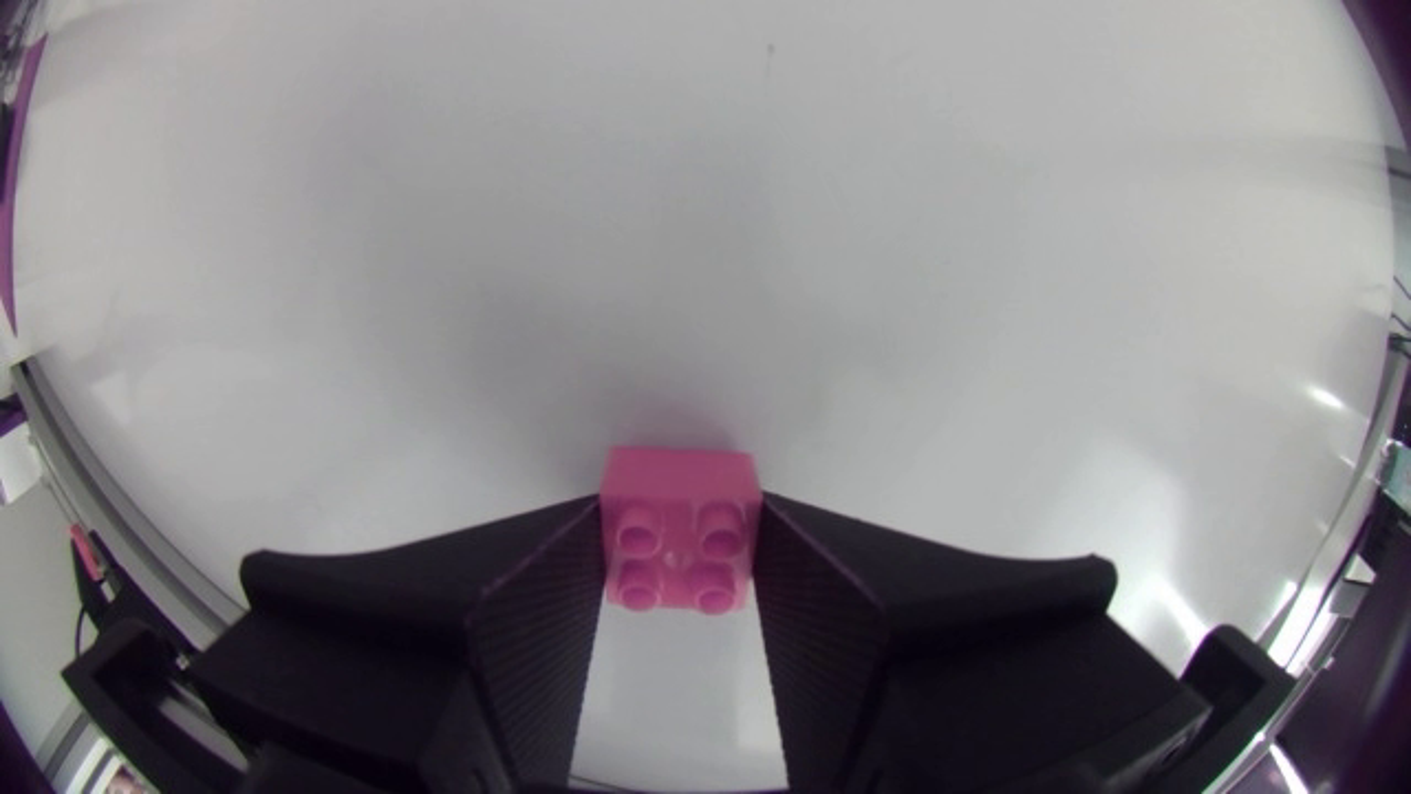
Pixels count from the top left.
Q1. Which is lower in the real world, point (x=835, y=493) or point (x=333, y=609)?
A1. point (x=835, y=493)

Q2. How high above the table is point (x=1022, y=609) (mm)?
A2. 76 mm

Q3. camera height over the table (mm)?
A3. 105 mm

